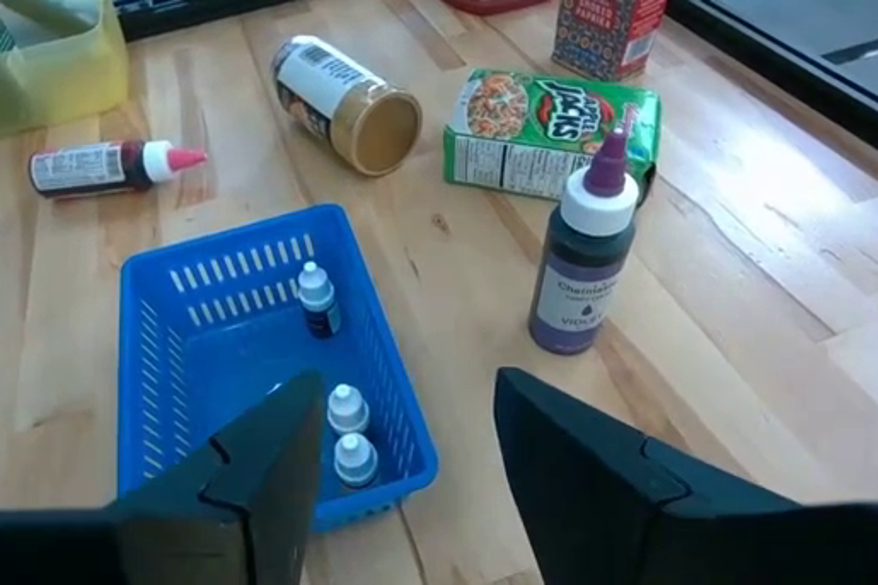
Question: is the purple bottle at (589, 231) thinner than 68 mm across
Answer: yes

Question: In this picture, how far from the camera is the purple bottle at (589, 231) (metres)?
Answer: 0.218 m

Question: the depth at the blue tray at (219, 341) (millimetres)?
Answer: 304 mm

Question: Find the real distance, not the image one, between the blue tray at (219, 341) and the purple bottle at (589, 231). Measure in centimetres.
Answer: 19.6 cm

